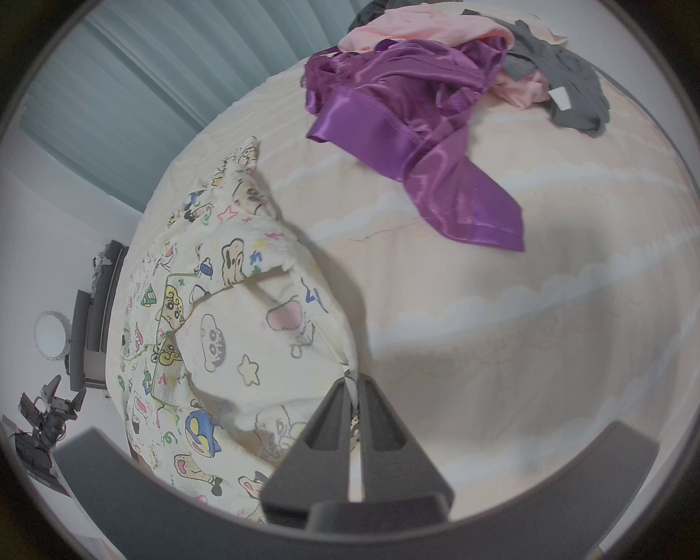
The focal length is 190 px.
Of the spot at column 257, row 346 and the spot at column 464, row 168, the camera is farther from the spot at column 257, row 346.
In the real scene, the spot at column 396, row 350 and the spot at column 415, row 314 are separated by 20 mm, point to point.
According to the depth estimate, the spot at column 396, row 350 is 89 mm from the camera.
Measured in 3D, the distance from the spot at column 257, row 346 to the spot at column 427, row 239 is 128 mm.
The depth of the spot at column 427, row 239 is 102 mm.
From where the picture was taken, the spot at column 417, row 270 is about 98 mm away.
